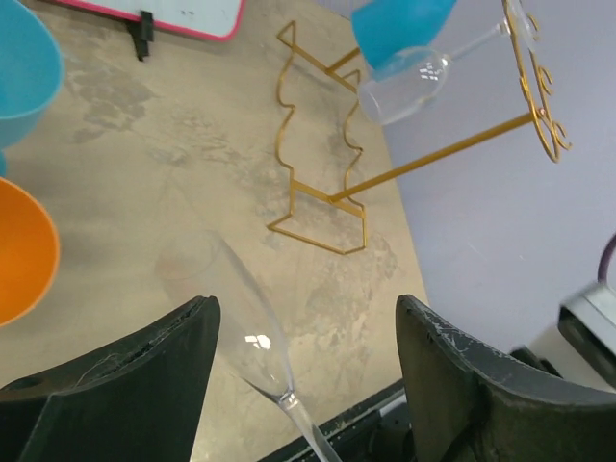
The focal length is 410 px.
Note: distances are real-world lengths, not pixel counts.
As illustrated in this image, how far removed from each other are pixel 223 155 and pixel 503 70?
502 mm

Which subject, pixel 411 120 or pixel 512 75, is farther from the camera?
pixel 411 120

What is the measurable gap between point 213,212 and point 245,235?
0.05 m

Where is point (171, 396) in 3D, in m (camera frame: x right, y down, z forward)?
(-0.033, 0.040, 0.102)

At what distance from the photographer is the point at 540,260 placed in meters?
0.67

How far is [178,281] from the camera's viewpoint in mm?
445

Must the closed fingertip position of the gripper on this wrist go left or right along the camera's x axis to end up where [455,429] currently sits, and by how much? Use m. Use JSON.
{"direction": "right", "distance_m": 0.030}

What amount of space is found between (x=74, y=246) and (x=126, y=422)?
1.188ft

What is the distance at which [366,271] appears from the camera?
26.66 inches

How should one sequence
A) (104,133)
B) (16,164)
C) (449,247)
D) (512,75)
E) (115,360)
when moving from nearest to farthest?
(115,360), (16,164), (104,133), (512,75), (449,247)

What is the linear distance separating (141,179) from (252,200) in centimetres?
14.5

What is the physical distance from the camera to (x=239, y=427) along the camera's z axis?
454 millimetres

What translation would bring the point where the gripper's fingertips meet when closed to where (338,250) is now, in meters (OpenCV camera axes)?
(0.048, 0.004, 0.496)

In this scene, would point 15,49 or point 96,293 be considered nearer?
point 15,49

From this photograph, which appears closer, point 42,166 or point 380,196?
point 42,166

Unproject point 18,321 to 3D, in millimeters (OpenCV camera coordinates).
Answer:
(-238, 75, 348)

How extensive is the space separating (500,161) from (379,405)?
0.46 meters

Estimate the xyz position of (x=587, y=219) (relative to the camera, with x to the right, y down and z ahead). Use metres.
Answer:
(0.437, -0.017, 0.621)

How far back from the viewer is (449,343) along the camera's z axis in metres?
0.10

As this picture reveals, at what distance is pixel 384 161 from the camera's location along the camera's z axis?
81.2cm

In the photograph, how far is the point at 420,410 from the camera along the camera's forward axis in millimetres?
108

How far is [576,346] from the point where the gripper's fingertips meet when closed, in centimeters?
14.6

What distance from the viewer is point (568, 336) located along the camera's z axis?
200 mm

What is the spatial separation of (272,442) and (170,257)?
243mm

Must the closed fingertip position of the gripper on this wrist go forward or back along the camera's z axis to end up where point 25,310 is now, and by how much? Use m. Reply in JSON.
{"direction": "forward", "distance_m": 0.066}

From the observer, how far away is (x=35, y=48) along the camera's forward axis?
0.27 m

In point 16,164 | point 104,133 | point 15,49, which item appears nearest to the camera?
point 15,49
